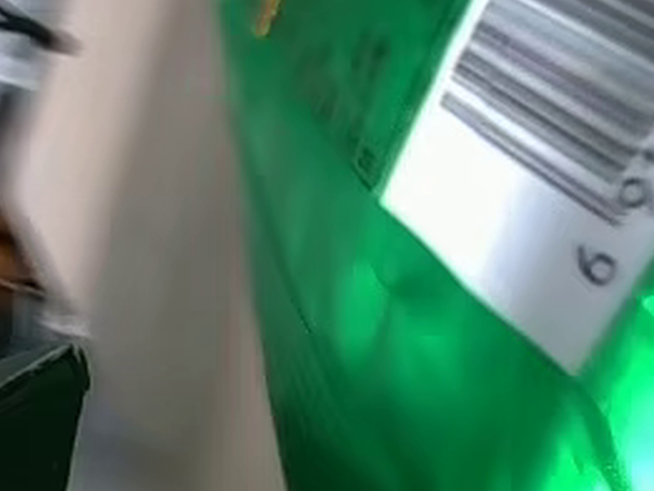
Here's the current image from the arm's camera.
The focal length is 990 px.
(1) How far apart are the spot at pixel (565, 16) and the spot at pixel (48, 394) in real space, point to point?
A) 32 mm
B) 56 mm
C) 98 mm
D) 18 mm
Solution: B) 56 mm
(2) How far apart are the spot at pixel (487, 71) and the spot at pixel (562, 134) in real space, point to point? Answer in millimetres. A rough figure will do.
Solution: 10 mm
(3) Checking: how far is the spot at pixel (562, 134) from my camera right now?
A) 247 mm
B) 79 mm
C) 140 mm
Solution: B) 79 mm
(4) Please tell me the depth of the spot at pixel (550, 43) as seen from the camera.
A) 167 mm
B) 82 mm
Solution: B) 82 mm
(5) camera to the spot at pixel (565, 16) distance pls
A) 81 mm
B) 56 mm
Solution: A) 81 mm
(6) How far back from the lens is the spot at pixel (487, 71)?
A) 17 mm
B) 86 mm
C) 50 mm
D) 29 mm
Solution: B) 86 mm
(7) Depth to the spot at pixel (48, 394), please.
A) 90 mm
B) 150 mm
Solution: A) 90 mm
